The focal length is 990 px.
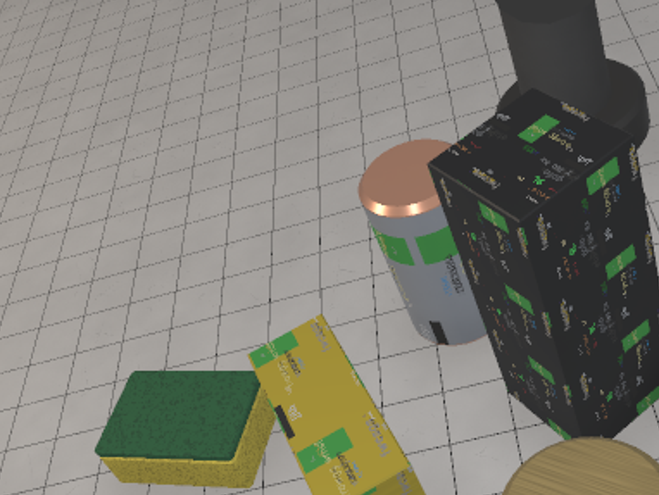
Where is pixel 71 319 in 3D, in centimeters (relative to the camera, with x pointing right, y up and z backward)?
(-20.0, -5.6, -78.1)

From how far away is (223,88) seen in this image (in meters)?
0.956

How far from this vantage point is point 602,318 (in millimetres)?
488

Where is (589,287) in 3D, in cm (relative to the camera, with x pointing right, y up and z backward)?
(12.4, -1.9, -47.1)

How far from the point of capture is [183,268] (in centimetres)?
78.0

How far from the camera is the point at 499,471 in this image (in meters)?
0.555

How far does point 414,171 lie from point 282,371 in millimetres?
185

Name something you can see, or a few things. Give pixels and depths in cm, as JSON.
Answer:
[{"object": "sponge", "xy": [188, 428], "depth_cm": 60.7}, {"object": "box", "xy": [561, 263], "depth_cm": 45.1}]

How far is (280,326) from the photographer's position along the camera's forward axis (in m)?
0.696

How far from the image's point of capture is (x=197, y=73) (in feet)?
3.264

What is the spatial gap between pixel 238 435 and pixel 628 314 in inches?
9.35

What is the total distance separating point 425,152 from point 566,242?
0.152m

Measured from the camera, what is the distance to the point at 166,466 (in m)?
0.609

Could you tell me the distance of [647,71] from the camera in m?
0.760
